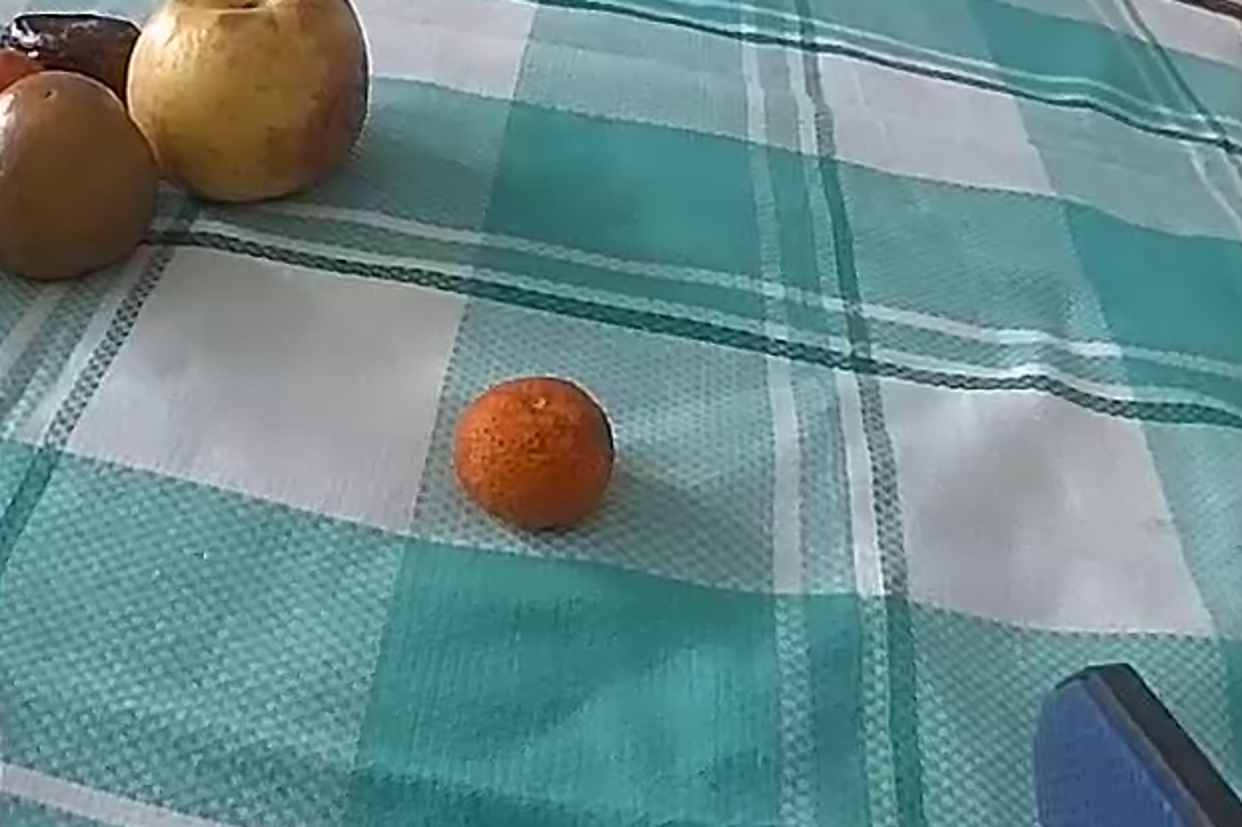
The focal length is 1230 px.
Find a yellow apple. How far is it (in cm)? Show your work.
Pixel: (250, 60)
Opposite edges: (126, 79), (366, 79)
Span in pixels = 366 - 126 = 240 px
True span ≈ 6.2 cm
Depth = focal length * true span / span in pixels = 1230 * 6.2 / 240 = 31.8 cm
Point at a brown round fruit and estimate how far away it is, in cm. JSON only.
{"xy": [62, 168], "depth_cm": 26.8}
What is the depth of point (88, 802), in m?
0.185
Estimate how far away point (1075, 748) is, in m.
0.099
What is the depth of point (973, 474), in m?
0.271
